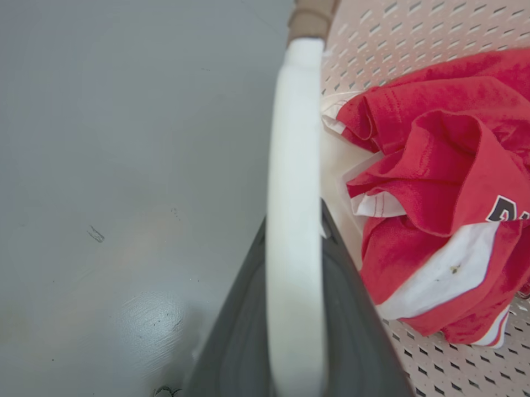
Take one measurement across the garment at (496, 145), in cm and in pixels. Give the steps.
Physical size ≈ 14.1 cm
Endpoints: (480, 54), (521, 287)
Apparent size = sqrt((521 - 480)^2 + (287 - 54)^2) = 237 px
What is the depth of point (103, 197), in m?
0.193
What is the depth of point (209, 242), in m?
0.211
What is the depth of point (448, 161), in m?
0.139
